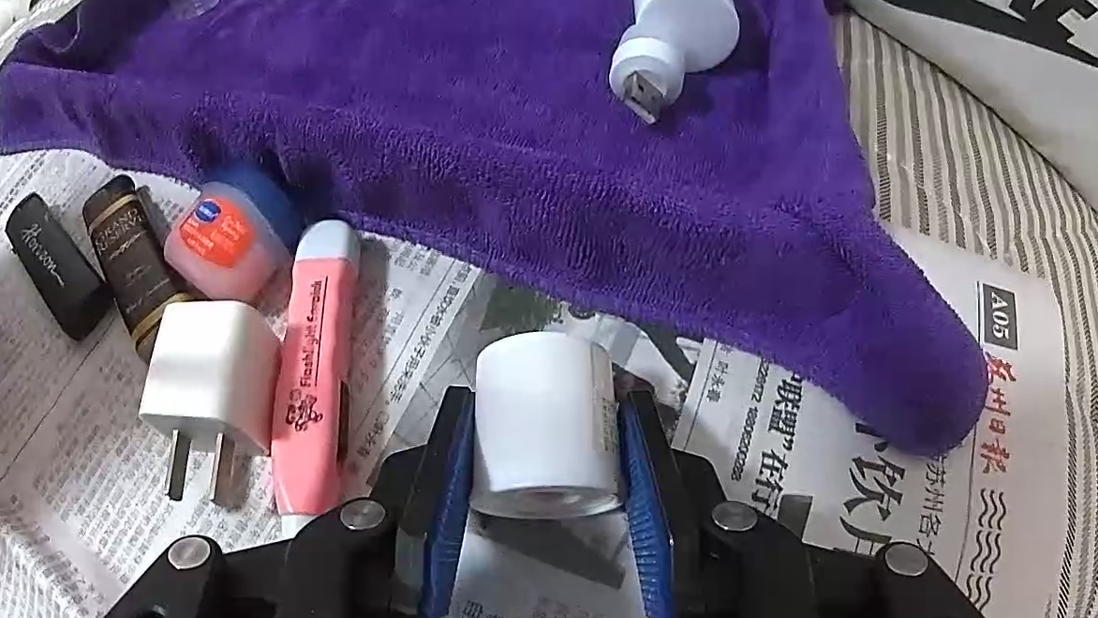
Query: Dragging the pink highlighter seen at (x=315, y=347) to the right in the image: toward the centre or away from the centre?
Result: toward the centre
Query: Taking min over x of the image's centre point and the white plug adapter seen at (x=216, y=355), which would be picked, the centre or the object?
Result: the object
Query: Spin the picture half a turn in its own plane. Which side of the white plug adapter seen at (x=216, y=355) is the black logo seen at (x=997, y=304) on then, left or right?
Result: left
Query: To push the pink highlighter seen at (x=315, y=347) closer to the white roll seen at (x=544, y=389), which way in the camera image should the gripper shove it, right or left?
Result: right
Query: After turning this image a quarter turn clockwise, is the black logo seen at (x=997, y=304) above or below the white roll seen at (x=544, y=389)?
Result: below
